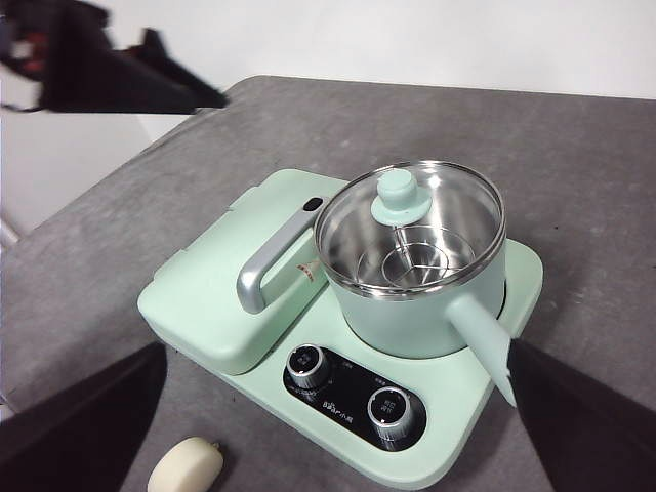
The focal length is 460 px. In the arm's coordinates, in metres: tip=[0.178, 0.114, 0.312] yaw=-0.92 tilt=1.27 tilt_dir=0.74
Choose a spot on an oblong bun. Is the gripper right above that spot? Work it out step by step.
Oblong bun: at (186, 466)
Where the gripper would land: below the picture
Offset right in the picture ≈ -0.203 m
Offset up in the picture ≈ 0.108 m
Picture right, in the arm's axes = (cos(yaw), sin(yaw)) = (cos(-0.92), sin(-0.92)) = (0.606, -0.796)
Picture up, in the arm's axes = (-sin(yaw), cos(yaw)) = (0.796, 0.606)
Move = offset right × picture right + offset up × picture up = -0.203 × (0.606, -0.796) + 0.108 × (0.796, 0.606) = (-0.037, 0.227) m
Goal = tip + move = (0.178, 0.114) + (-0.037, 0.227) = (0.141, 0.341) m
Length of the move = √((-0.037)² + 0.227²) = 0.230 m
Lined up (within 0.02 m)? 0.230 ≥ 0.02, so no
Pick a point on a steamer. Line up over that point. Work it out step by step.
Steamer: at (410, 309)
Where the gripper would land: below the picture
Offset right in the picture ≈ 0.009 m
Offset up in the picture ≈ 0.158 m
Picture right, in the arm's axes = (cos(yaw), sin(yaw)) = (cos(-0.92), sin(-0.92)) = (0.606, -0.796)
Picture up, in the arm's axes = (-sin(yaw), cos(yaw)) = (0.796, 0.606)
Move = offset right × picture right + offset up × picture up = 0.009 × (0.606, -0.796) + 0.158 × (0.796, 0.606) = (0.131, 0.089) m
Goal = tip + move = (0.178, 0.114) + (0.131, 0.089) = (0.309, 0.203) m
Length of the move = √(0.131² + 0.089²) = 0.158 m
Lined up already (within 0.02 m)? 0.158 ≥ 0.02, so no
